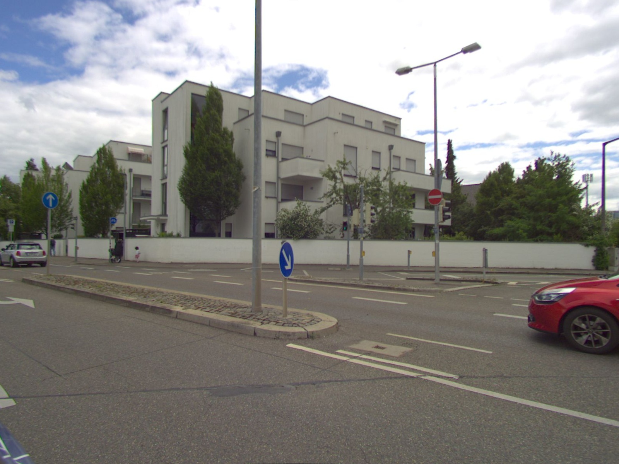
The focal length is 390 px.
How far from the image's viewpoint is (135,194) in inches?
1722

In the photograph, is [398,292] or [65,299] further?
[398,292]

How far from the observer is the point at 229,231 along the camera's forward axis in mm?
28567

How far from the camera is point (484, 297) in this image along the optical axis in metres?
10.9

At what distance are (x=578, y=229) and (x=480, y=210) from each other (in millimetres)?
10740

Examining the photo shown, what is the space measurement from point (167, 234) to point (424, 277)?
1623 cm

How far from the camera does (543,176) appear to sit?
2676 centimetres

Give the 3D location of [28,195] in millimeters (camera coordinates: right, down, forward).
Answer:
(-31346, -4013, 41975)

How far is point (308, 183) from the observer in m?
28.8

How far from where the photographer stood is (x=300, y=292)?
11030 millimetres

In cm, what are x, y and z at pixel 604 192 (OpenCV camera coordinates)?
(1762, -231, 2373)

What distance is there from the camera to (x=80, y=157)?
50.3 metres

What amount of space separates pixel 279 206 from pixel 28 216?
3192cm

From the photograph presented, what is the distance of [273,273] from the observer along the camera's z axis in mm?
19119

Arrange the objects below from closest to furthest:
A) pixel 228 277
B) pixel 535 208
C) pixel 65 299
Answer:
pixel 65 299
pixel 228 277
pixel 535 208

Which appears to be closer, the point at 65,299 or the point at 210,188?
the point at 65,299

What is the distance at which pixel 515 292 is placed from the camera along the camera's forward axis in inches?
489

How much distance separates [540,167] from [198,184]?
25.5m

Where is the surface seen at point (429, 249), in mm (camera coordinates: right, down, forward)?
(7334, 1050, 23970)

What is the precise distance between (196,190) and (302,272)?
10.1 metres

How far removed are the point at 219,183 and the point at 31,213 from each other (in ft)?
101

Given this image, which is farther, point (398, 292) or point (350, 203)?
point (350, 203)

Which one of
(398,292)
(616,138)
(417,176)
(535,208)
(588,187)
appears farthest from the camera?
(417,176)
